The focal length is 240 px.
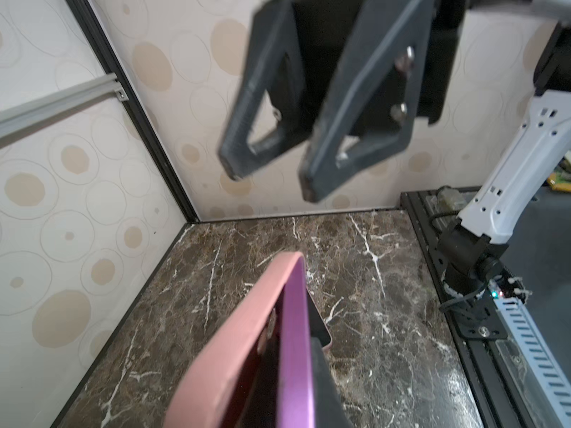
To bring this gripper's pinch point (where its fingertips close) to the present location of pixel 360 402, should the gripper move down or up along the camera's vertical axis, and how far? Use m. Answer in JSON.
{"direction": "down", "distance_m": 0.226}

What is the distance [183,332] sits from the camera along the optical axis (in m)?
0.53

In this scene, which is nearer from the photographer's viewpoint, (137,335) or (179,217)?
(137,335)

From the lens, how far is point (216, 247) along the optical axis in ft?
2.36

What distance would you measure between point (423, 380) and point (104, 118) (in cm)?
85.5

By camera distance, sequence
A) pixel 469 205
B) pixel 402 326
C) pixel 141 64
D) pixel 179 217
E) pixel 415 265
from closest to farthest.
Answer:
pixel 469 205 < pixel 402 326 < pixel 415 265 < pixel 141 64 < pixel 179 217

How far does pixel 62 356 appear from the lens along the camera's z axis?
1.654 ft

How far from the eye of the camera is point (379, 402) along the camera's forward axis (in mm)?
366

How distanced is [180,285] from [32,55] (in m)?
0.54

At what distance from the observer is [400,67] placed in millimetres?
99

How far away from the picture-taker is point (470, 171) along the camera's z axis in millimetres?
651

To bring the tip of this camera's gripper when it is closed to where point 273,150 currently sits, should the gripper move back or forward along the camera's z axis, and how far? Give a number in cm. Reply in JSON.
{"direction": "forward", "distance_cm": 2.6}

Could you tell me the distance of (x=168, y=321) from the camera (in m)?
0.56

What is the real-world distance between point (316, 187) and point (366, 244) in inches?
22.06

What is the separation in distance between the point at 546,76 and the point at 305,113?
14.51 inches

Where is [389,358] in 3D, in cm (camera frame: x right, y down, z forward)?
(18.0, 23.2, 40.7)

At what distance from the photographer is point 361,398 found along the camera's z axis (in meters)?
0.38

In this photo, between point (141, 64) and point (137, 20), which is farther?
point (141, 64)

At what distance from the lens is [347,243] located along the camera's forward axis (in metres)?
0.62

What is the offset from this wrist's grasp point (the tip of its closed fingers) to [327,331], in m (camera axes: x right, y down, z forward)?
(0.079, 0.158, 0.360)

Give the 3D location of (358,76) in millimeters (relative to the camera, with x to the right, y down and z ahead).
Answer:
(25, -43, 80)

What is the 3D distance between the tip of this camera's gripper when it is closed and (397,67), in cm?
11.8

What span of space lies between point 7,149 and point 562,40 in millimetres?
848

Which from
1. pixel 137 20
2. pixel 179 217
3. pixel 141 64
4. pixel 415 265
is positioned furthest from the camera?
pixel 179 217

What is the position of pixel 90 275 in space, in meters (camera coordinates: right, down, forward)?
(-0.449, 0.132, 0.567)

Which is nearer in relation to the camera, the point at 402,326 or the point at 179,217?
the point at 402,326

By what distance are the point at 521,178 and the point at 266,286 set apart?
41.9cm
